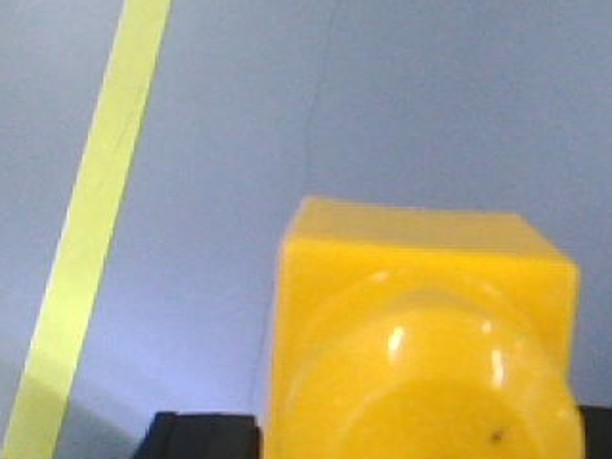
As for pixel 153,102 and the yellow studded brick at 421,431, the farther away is pixel 153,102.
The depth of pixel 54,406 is 1136 mm.
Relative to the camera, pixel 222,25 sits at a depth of 1147 mm.
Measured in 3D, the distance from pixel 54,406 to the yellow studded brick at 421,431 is 1104 mm.
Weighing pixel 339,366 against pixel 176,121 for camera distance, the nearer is pixel 339,366.
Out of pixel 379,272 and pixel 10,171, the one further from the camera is pixel 10,171.
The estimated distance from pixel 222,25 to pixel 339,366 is 1087 mm.
